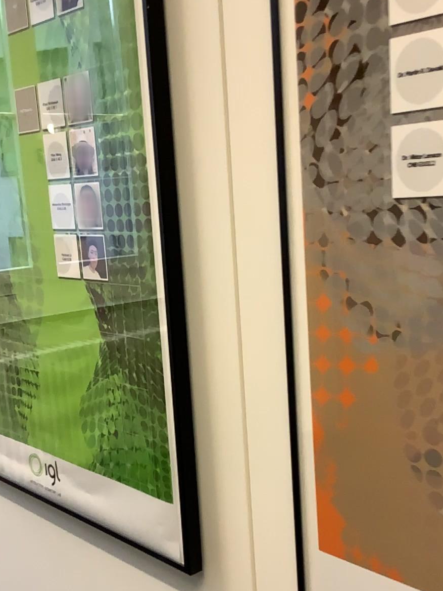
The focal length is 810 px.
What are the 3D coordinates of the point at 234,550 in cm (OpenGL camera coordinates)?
(2, -39, -122)

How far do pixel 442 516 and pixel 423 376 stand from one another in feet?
0.52

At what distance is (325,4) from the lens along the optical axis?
0.92 metres

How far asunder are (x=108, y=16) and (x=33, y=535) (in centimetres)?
110

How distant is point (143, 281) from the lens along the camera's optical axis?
49.5 inches

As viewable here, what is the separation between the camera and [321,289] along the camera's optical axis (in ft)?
3.23

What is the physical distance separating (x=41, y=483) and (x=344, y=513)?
81 cm

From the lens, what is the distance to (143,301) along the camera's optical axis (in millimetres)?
1268

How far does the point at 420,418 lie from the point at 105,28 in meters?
0.75

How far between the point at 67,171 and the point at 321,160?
0.56 meters

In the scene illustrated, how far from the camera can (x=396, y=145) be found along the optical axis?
0.87m

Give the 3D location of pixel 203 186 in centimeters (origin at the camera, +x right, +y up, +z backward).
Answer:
(-3, 15, -115)

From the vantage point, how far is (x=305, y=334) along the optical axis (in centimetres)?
102

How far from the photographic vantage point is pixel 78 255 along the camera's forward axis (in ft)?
4.52

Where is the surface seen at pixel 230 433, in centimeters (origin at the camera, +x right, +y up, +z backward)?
(1, -20, -118)

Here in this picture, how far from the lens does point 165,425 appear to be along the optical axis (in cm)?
123

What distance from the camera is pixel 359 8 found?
88 centimetres
